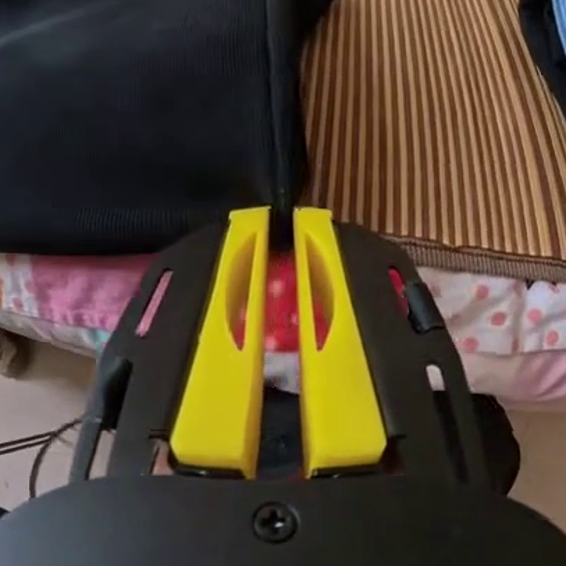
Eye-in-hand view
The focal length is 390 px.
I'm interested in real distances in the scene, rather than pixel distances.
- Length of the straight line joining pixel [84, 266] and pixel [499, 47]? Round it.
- Roughly 40 centimeters
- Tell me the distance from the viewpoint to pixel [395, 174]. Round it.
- Roughly 25 centimeters
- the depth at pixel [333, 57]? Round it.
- Roughly 27 centimeters
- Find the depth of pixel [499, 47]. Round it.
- Roughly 29 centimeters
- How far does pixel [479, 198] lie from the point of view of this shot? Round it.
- Roughly 25 centimeters
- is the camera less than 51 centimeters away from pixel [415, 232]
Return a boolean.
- True
